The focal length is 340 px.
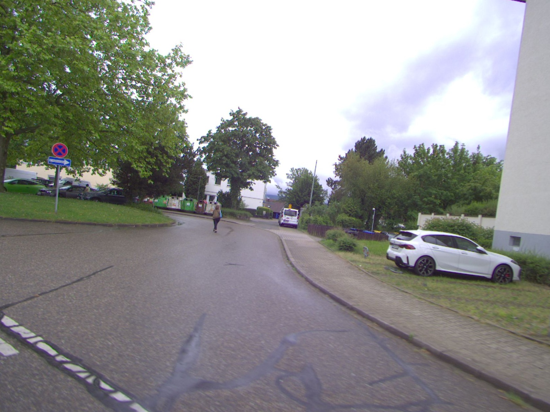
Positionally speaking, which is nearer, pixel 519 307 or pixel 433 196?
pixel 519 307

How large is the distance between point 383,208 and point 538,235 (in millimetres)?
26270

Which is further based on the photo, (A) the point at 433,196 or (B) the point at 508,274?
(A) the point at 433,196

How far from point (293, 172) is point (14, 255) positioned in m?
72.5

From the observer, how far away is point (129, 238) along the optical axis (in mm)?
12656

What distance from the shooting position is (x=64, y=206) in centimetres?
1680

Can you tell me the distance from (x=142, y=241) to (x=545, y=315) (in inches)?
463

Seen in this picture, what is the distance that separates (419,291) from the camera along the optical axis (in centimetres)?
824

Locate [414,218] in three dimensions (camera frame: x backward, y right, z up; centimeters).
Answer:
(-4126, 1727, -146)

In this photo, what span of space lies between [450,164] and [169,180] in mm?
36522

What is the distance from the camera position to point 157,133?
24.5 m

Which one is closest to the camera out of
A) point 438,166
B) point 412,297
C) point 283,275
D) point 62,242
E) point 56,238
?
point 412,297

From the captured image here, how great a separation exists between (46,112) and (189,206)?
22.6 meters

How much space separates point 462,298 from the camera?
7.93 metres

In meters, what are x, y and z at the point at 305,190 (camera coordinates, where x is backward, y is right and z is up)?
(-71.98, 6.52, 3.13)

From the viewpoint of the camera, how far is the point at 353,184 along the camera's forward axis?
38.6 metres

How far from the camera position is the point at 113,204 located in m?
22.4

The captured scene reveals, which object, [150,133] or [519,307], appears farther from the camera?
[150,133]

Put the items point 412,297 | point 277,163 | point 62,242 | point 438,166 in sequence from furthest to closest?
point 277,163 → point 438,166 → point 62,242 → point 412,297

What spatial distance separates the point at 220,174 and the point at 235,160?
2.80 metres

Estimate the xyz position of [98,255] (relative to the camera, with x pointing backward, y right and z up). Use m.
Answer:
(-8.52, -4.34, -1.17)

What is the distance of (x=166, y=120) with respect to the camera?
22.3m

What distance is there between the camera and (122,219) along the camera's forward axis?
56.9 ft
